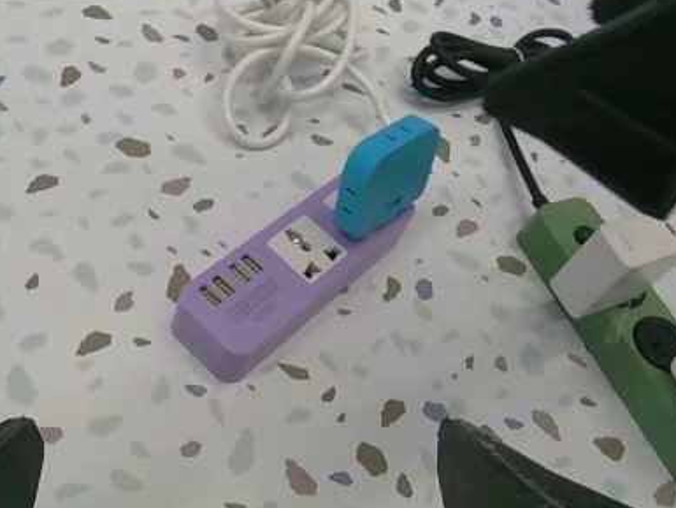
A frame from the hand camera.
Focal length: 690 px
What's the range from the camera to the spot at pixel column 167, row 289?
A) 0.525m
B) 0.754m
C) 0.366m
D) 0.255m

C

The green power strip located at column 655, row 375 is how far from the camera?
A) 0.399m
B) 1.909m
C) 0.873m

A

nearer the camera? the spot at pixel column 504, row 484 or the spot at pixel column 373, row 336
A) the spot at pixel column 504, row 484
B) the spot at pixel column 373, row 336

A

What distance separates the spot at pixel column 325, row 13 from the camera?
A) 0.464m
B) 0.236m

A

What's the camera's distance to the spot at pixel column 497, row 371?
A) 0.403m
B) 0.286m

A

Depth of the spot at pixel column 202, row 273 from the viewer?
A) 0.106m
B) 0.343m
C) 0.190m

B

What is the distance between the camera and the spot at pixel column 675, row 382?
A) 0.196m
B) 0.399m
C) 1.656m
D) 0.813m

B

